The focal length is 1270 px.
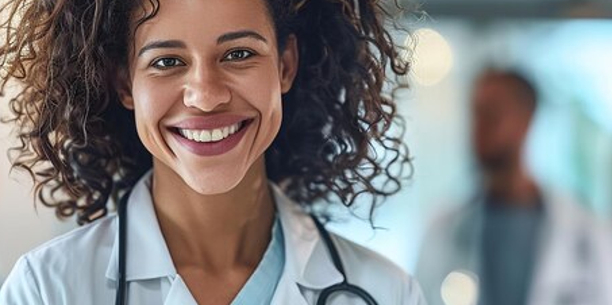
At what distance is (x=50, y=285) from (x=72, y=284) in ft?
0.08

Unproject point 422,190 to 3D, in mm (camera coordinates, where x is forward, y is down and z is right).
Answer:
(5500, 166, 500)

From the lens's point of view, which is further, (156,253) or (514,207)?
(514,207)

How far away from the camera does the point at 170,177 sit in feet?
5.08

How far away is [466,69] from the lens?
5.43 meters

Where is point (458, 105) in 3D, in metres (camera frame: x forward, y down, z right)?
(5.48, -0.20, 0.65)

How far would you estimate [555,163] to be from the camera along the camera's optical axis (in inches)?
214

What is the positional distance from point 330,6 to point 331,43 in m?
0.06

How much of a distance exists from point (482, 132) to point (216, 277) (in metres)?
2.68

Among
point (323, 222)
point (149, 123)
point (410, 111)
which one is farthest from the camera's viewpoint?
point (410, 111)

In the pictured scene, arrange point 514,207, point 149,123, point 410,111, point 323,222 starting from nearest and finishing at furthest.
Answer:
point 149,123, point 323,222, point 514,207, point 410,111

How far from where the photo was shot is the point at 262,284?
1.57 m

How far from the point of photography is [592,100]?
5444 millimetres

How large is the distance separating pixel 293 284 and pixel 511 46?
3994mm

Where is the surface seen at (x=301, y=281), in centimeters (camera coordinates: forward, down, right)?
(155, 16, 0)

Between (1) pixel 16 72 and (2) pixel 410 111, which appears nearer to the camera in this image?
(1) pixel 16 72

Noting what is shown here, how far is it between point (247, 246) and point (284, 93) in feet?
0.66

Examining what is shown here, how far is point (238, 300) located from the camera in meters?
1.54

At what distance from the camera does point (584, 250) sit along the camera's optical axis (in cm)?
394

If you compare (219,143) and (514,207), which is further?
(514,207)

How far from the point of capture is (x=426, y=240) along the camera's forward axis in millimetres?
4393

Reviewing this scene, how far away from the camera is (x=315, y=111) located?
166 centimetres

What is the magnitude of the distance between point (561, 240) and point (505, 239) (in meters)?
0.26
